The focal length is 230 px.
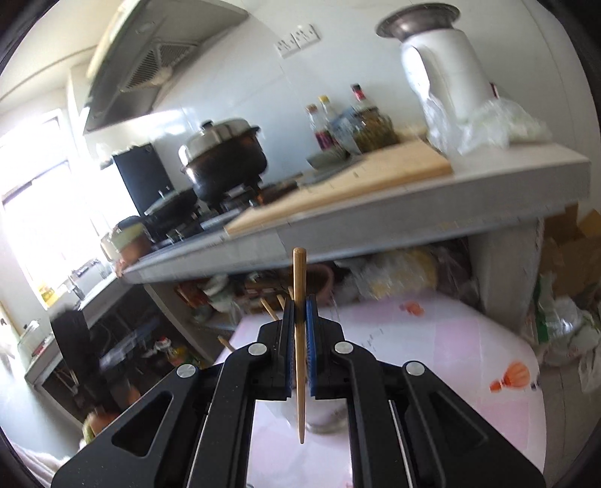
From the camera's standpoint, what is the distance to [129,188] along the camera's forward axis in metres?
1.020

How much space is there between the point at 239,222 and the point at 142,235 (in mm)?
893

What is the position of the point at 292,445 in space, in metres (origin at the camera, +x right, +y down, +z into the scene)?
(-0.011, 0.356, 0.304)

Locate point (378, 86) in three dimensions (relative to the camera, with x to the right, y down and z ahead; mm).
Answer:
(283, -573, 633)

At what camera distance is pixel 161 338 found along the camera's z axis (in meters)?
1.119

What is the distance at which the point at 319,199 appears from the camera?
0.369m

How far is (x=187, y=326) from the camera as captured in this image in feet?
3.715

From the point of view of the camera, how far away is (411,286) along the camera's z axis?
51.3 cm

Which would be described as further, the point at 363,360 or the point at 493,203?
the point at 493,203

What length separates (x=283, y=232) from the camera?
414 millimetres

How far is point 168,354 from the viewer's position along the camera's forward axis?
111.2 cm

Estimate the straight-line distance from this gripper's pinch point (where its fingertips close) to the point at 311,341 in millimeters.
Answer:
42

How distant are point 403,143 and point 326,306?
49.8cm

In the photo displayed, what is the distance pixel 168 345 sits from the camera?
43.44 inches

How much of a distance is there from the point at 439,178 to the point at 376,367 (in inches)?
11.92

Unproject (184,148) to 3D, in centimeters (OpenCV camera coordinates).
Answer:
(-36.1, -31.8, 62.4)

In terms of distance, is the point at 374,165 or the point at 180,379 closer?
the point at 180,379

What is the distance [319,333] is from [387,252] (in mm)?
540

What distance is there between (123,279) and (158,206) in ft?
1.828

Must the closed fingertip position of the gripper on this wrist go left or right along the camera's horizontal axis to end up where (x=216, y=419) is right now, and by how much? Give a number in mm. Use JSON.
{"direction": "left", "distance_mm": 23}

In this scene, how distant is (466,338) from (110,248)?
1.802m

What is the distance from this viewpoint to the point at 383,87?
62.8 centimetres

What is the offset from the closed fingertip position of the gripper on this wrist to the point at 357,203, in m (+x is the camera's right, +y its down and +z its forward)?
(0.088, -0.103, 0.203)

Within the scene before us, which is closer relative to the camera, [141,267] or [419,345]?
[419,345]

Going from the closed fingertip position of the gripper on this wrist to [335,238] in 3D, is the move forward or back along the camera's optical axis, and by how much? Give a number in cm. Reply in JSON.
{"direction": "forward", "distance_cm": 24.7}

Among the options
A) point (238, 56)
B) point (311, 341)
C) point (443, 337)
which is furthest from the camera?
point (238, 56)

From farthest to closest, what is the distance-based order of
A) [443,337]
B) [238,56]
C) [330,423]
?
[238,56] → [443,337] → [330,423]
